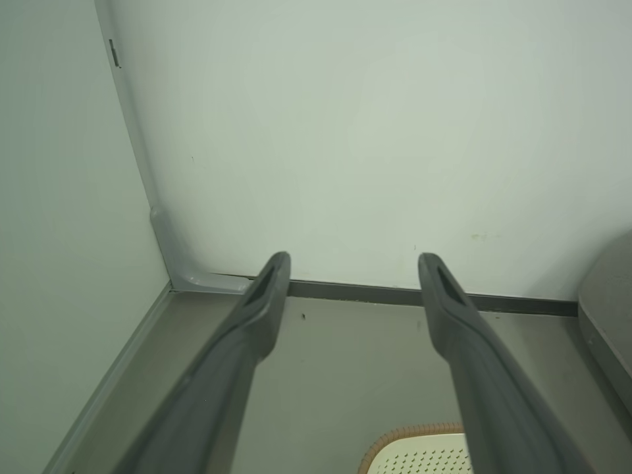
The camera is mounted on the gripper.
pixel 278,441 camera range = 0.503 metres.
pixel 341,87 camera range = 0.510 metres.
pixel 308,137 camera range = 0.560 metres.
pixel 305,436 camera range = 0.507 metres.
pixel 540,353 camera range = 0.619 metres.
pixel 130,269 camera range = 0.579 metres.
